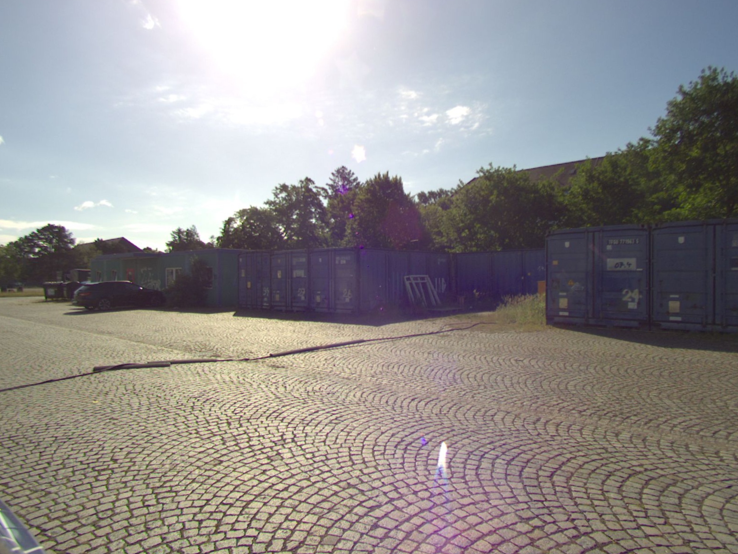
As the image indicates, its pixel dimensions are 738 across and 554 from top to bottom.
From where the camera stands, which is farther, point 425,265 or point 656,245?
point 425,265

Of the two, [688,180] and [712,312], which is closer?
[712,312]

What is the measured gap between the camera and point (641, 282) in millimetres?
11564

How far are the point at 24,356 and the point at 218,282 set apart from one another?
14.6 metres

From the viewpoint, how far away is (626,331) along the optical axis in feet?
38.5

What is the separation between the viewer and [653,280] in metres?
11.6

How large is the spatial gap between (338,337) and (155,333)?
607cm

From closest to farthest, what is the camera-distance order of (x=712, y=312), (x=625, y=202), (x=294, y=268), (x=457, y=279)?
(x=712, y=312), (x=294, y=268), (x=457, y=279), (x=625, y=202)

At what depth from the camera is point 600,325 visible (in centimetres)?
1214

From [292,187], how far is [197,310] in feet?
114

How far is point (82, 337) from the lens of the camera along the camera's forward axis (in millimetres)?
13505

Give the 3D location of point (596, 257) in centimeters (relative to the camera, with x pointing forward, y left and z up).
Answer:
(1216, -588, 48)

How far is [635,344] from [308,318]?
36.9ft

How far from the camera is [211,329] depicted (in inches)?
571

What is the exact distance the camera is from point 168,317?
1980 cm

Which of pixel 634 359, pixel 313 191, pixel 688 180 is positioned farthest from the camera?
pixel 313 191

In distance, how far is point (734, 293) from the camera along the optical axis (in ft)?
34.1

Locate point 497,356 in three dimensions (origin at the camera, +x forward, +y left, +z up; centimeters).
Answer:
(882, -240, -144)

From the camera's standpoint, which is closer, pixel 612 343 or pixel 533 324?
pixel 612 343

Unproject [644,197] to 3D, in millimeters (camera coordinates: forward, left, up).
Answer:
(30638, -17942, 5044)

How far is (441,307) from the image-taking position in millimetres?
19799

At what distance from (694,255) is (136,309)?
25.2 m

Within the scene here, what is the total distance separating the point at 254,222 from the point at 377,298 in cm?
3939
